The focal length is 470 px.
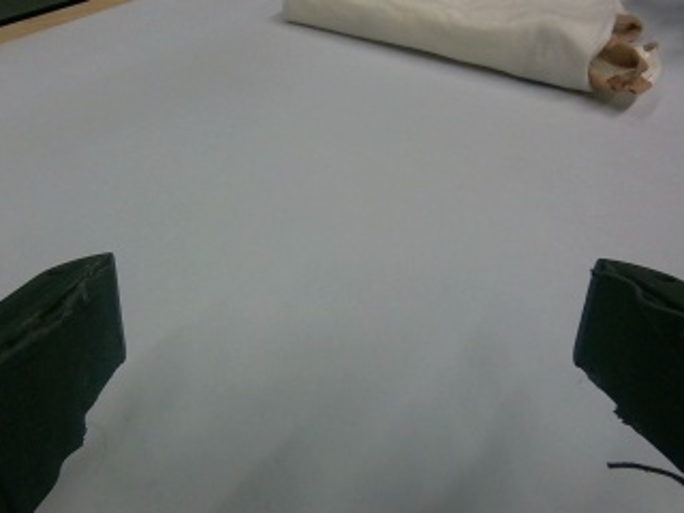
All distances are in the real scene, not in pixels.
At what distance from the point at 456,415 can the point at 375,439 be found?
0.081ft

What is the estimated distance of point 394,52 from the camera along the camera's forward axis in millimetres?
301

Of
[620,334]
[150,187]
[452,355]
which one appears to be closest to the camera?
[620,334]

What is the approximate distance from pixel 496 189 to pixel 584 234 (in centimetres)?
3.9

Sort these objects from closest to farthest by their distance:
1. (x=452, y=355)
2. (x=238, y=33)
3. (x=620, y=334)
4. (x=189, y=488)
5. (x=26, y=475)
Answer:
(x=26, y=475) → (x=620, y=334) → (x=189, y=488) → (x=452, y=355) → (x=238, y=33)

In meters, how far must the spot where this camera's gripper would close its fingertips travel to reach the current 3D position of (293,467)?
0.05

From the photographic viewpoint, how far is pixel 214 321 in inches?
6.09

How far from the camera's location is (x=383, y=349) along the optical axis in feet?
0.49

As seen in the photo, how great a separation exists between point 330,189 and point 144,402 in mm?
114

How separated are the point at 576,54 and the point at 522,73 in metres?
0.03

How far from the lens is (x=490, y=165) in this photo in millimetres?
218

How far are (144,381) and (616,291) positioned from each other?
4.95 inches

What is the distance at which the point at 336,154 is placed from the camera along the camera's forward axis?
0.22 meters

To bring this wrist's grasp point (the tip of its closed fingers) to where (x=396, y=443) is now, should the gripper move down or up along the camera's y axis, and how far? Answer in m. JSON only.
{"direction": "down", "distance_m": 0.044}

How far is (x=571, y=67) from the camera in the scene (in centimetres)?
25.8

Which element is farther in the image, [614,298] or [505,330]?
[505,330]

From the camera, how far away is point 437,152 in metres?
0.22

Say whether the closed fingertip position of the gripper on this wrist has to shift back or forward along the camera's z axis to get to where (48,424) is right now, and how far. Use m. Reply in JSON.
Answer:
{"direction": "back", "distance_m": 0.049}

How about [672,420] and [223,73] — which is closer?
[672,420]

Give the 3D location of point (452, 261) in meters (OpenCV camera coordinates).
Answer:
(0.040, 0.002, 0.175)

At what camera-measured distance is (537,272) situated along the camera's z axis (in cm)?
17.3

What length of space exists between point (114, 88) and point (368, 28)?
0.17m

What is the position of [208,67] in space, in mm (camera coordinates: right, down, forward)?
(-84, -118, 284)

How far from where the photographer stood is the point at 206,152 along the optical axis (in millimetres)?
221

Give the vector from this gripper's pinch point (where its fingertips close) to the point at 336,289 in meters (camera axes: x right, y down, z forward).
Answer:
(-0.003, 0.004, 0.052)

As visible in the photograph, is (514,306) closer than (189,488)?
No

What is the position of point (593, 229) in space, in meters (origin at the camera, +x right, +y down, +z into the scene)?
(0.098, -0.010, 0.189)
